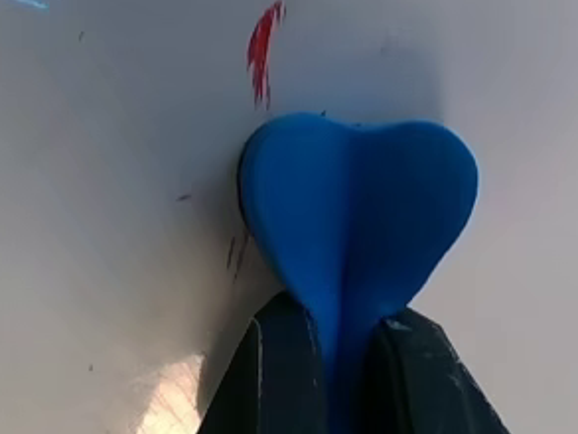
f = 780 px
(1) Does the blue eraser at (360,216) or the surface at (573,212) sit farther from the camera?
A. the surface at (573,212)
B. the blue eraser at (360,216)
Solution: A
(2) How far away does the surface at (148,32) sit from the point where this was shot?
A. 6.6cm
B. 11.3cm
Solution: B
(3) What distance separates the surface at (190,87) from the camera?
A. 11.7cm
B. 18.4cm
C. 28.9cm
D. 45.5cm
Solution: A
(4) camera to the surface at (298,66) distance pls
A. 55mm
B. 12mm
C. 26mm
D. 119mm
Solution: D
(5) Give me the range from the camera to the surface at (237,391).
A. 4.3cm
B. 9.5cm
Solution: B
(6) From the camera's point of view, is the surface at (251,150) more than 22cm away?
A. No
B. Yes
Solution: A
